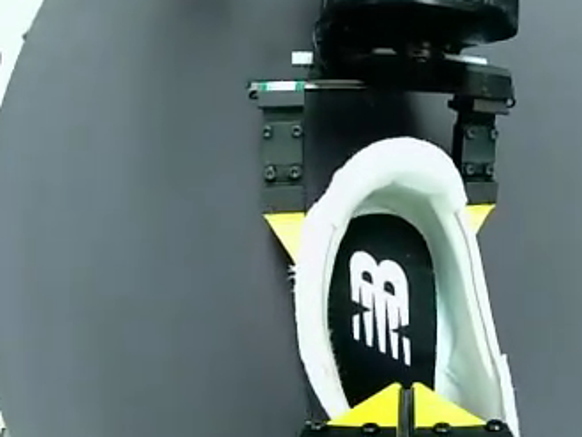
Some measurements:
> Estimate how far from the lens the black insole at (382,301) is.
I'd estimate 179mm.
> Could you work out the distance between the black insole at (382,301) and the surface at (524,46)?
247mm
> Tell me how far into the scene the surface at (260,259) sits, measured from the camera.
Looks like 234mm.
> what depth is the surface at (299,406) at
The depth is 212mm.
